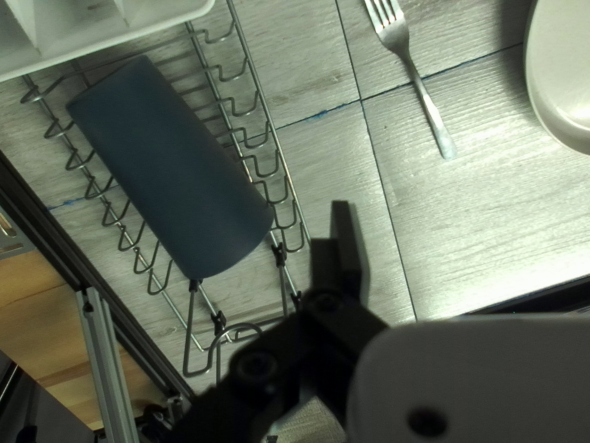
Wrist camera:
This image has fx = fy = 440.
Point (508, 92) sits 38.4 cm from the camera.
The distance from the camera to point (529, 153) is 42.2 cm.
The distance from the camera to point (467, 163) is 42.0 cm.
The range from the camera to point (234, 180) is 33.0 cm.
